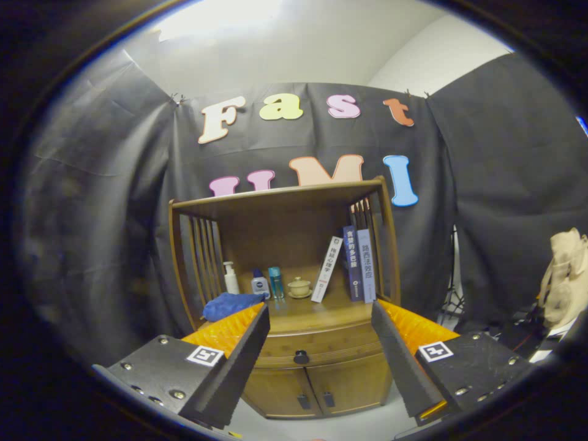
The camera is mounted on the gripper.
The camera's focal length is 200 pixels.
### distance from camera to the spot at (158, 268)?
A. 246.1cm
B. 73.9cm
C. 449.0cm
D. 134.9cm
B

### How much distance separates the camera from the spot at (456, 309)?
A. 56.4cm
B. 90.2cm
B

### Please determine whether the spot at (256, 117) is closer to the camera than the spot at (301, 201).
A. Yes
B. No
B

